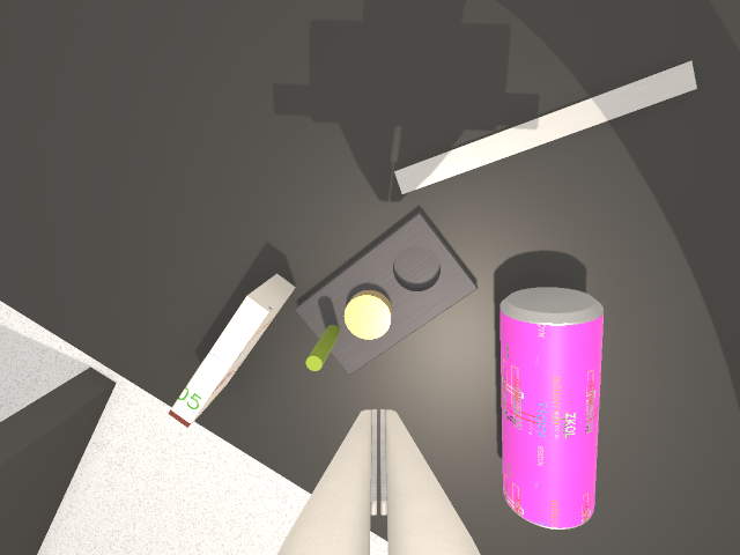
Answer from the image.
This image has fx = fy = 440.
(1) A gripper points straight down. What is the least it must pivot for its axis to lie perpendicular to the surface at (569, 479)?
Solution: 12°
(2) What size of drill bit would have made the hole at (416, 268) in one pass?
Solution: 3 cm
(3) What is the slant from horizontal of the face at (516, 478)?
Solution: 54°
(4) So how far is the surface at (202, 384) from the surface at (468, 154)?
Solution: 21 cm
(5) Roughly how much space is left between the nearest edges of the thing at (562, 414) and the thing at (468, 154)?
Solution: 8 cm
